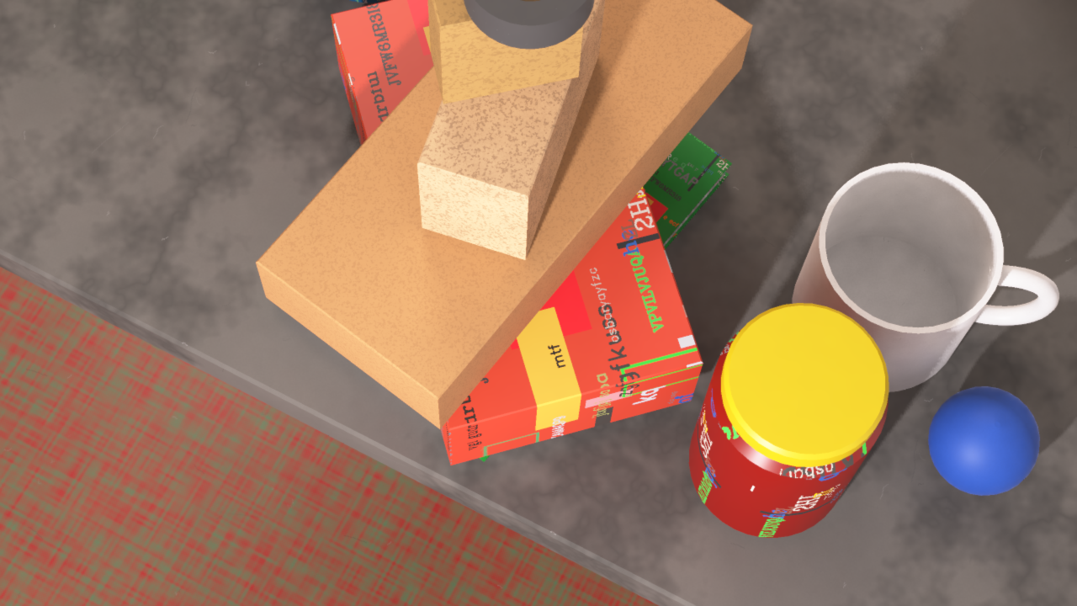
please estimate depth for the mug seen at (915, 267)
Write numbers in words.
one hundred one centimetres

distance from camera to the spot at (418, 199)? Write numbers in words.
eighty-nine centimetres

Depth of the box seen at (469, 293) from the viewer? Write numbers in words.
eighty-seven centimetres

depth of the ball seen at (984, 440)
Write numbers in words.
ninety-three centimetres

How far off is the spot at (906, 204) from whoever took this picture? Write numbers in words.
ninety-seven centimetres

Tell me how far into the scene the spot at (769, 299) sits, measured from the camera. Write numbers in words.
one hundred one centimetres

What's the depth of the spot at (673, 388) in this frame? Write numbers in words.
ninety-four centimetres

